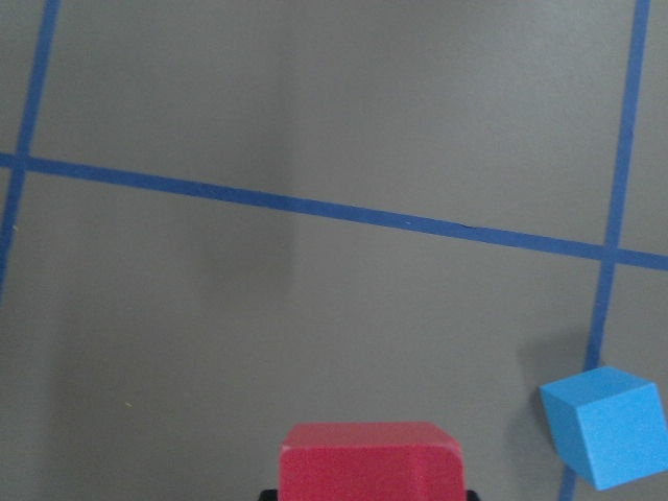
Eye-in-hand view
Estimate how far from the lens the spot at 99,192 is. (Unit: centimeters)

It's about 32.8 centimeters away.

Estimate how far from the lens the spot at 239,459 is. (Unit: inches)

It's about 12.9 inches away.

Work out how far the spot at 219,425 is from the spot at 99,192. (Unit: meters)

That's roughly 0.177 meters.

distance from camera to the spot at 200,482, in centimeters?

32.7 centimeters.

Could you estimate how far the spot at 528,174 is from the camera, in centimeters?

Its depth is about 32.9 centimeters.

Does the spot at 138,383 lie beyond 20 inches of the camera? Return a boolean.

false

